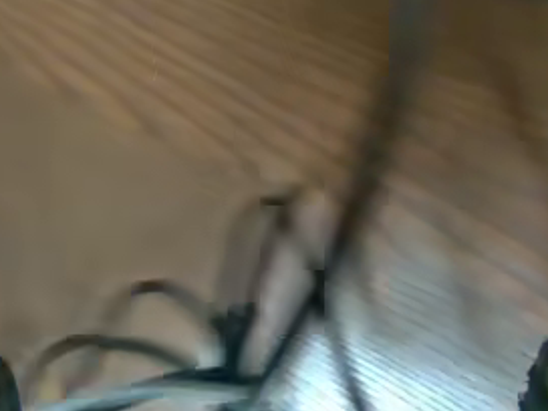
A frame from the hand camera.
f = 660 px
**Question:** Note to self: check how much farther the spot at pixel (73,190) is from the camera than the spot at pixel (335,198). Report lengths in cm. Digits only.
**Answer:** 9.8

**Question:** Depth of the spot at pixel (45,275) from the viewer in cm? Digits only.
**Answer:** 45.4

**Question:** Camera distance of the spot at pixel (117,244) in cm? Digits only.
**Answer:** 41.8

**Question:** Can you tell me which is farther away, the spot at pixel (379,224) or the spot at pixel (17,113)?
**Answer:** spot at pixel (17,113)

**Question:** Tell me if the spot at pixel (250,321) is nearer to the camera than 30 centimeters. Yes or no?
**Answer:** No.

